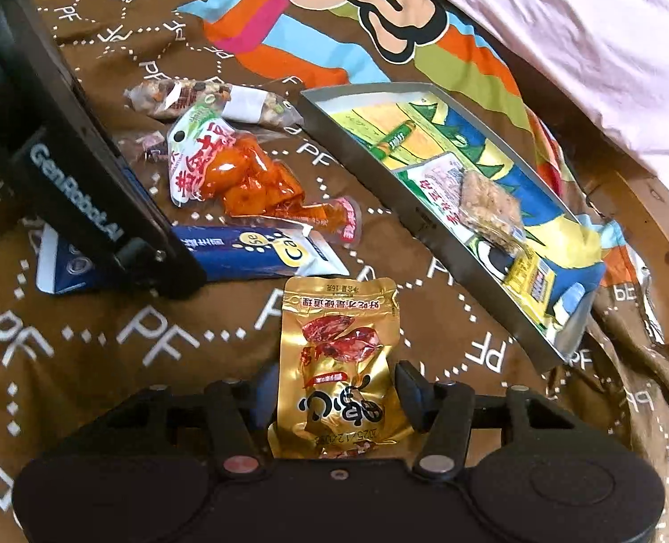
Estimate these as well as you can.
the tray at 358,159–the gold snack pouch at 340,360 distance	8 inches
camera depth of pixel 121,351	5 inches
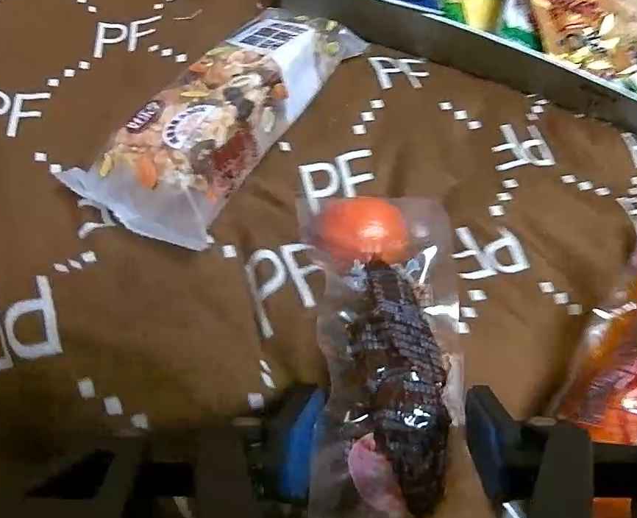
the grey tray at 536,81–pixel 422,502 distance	9 inches
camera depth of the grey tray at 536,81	11 inches
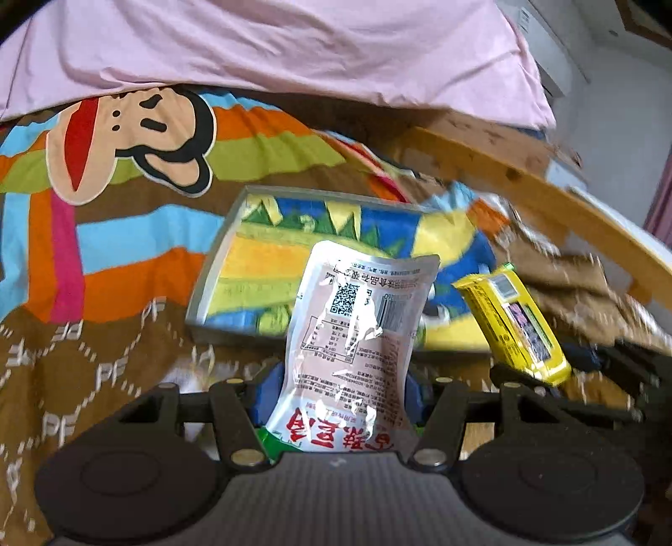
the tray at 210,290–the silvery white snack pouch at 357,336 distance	8 inches
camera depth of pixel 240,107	18 inches
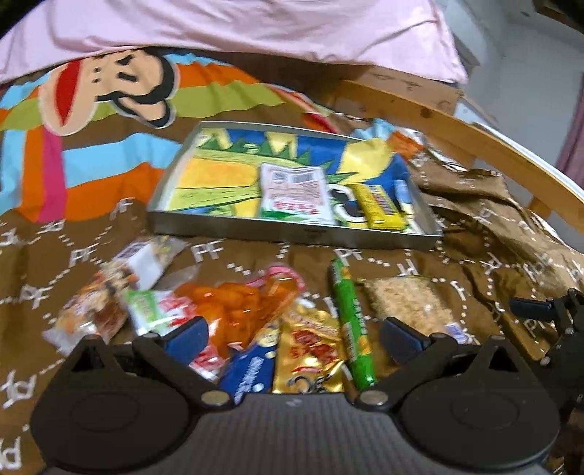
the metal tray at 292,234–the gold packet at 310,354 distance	5 inches
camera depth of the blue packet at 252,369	7 inches
